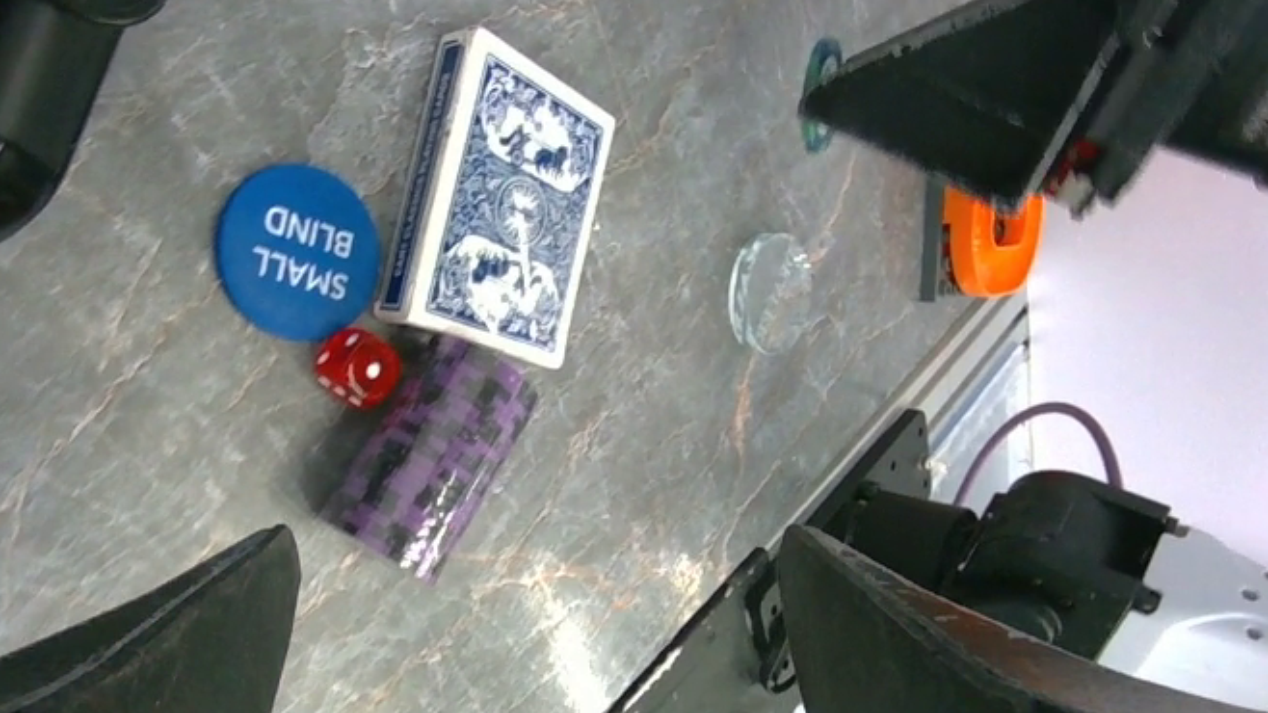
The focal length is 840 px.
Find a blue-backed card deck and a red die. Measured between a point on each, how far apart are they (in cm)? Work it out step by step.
Blue-backed card deck: at (484, 266), depth ≈ 25.9 cm
Red die: at (355, 353), depth ≈ 23.6 cm
Gap in the image plane ≈ 4.5 cm
Depth gap = 25.9 − 23.6 = 2.3 cm
Total distance = √(gap in the image plane² + depth gap²) = √(4.5² + 2.3²) = 5.1 cm
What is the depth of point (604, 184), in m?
0.316
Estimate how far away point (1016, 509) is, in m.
0.402
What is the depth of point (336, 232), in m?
0.239
